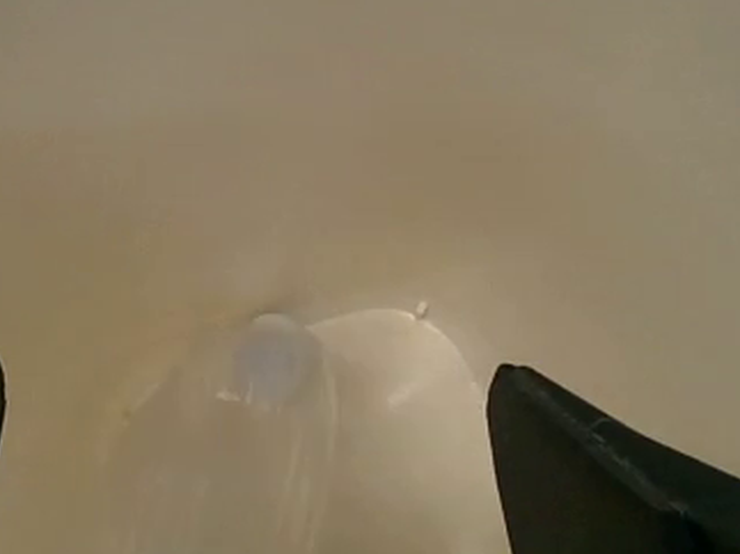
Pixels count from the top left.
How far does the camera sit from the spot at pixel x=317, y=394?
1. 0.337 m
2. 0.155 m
1
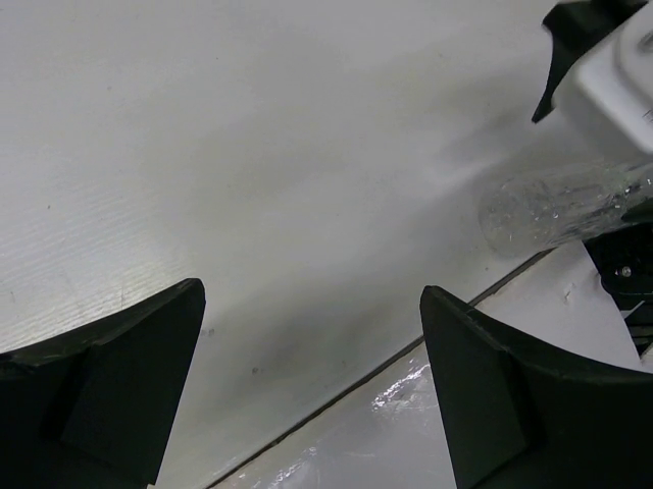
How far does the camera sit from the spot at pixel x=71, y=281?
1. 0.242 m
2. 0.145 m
1
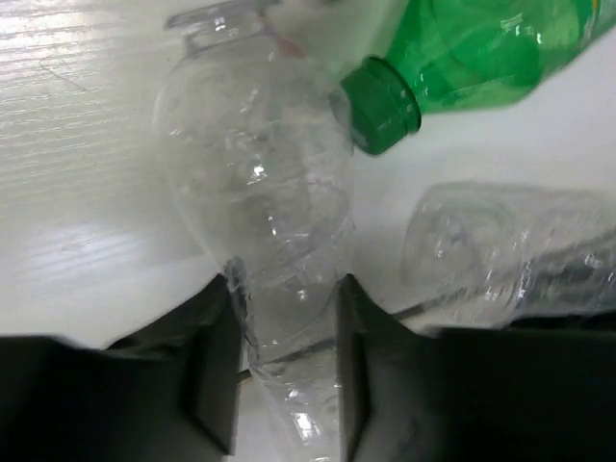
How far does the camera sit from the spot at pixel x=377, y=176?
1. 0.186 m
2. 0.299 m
1
